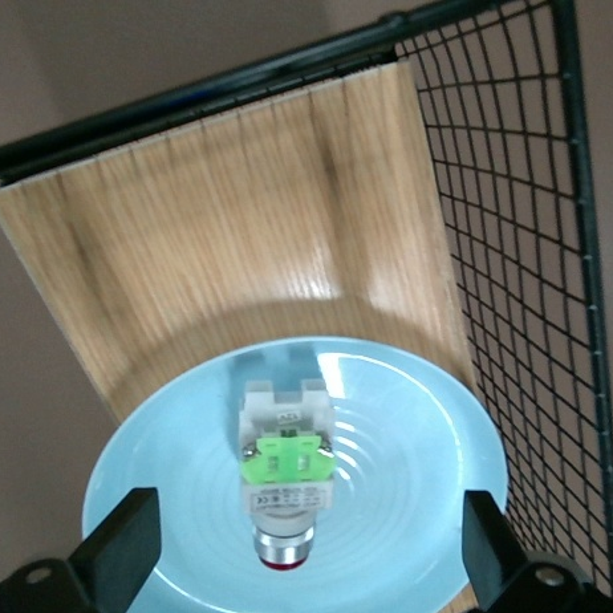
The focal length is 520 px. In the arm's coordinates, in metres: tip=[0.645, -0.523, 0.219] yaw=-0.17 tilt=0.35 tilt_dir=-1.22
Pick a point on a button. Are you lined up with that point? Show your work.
Button: pixel (288, 463)
Spot straight below the gripper: (302, 466)
Gap right in the image ≈ -0.004 m
Gap up in the image ≈ 0.001 m
Image right, in the arm's axes = (cos(yaw), sin(yaw)) = (cos(-0.17), sin(-0.17)) = (0.986, -0.169)
Image up, in the arm's axes = (-sin(yaw), cos(yaw)) = (0.169, 0.986)
Move = gap right × image right + gap up × image up = -0.004 × (0.986, -0.169) + 0.001 × (0.169, 0.986) = (-0.004, 0.002) m
Target = tip + move = (0.645, -0.523) + (-0.004, 0.002) = (0.641, -0.521) m
Length of the move = √((-0.004)² + 0.002²) = 0.004 m
Lined up (within 0.02 m)? 0.004 < 0.02, so yes
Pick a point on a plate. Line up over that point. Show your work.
Plate: pixel (426, 438)
Spot straight below the gripper: (302, 466)
Gap right in the image ≈ 0.059 m
Gap up in the image ≈ -0.016 m (as if seen from straight overhead; perspective puts the point's pixel above the landing spot)
Image right, in the arm's axes = (cos(yaw), sin(yaw)) = (cos(-0.17), sin(-0.17)) = (0.986, -0.169)
Image up, in the arm's axes = (-sin(yaw), cos(yaw)) = (0.169, 0.986)
Move = gap right × image right + gap up × image up = 0.059 × (0.986, -0.169) + (-0.016) × (0.169, 0.986) = (0.055, -0.026) m
Target = tip + move = (0.645, -0.523) + (0.055, -0.026) = (0.700, -0.549) m
Length of the move = √(0.055² + (-0.026)²) = 0.061 m
Already lined up (within 0.02 m)? 0.061 ≥ 0.02, so no
